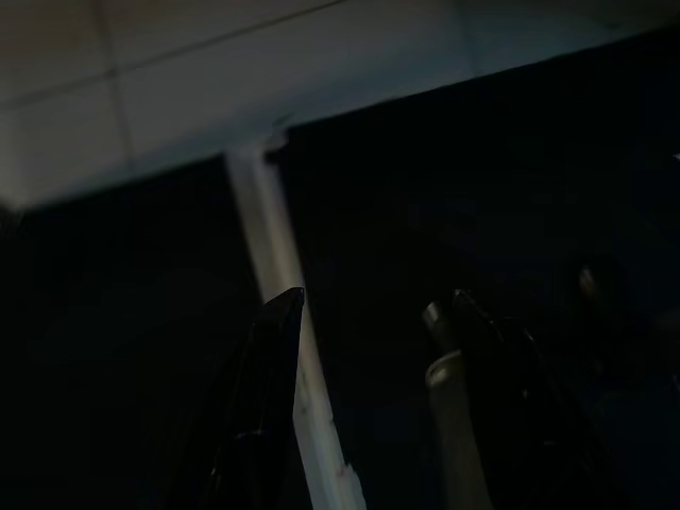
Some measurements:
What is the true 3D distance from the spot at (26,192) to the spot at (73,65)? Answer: 9.6 inches
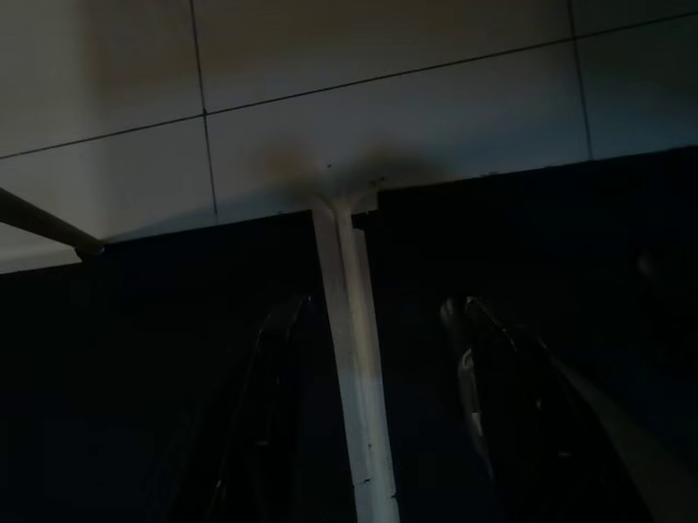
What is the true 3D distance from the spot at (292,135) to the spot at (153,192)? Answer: 10.1 inches
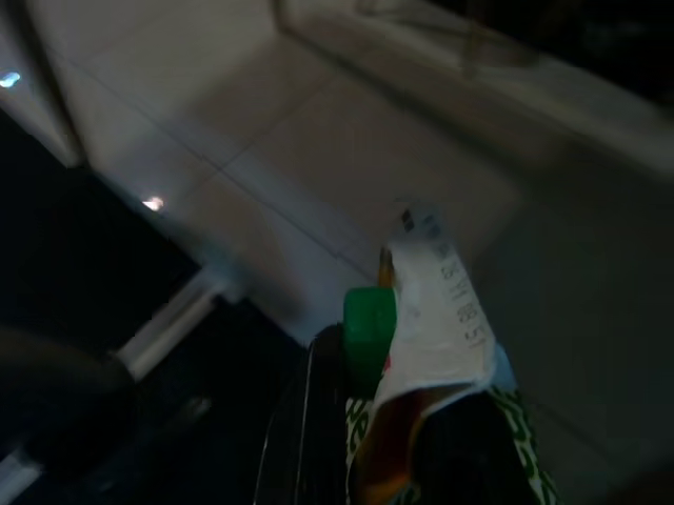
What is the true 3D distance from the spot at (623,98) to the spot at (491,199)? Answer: 15.9 inches
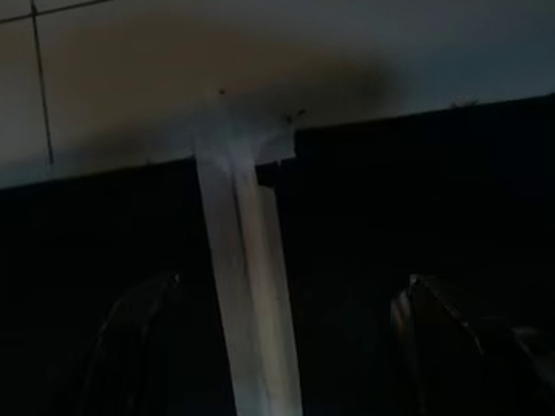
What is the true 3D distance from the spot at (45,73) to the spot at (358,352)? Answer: 17.5 inches
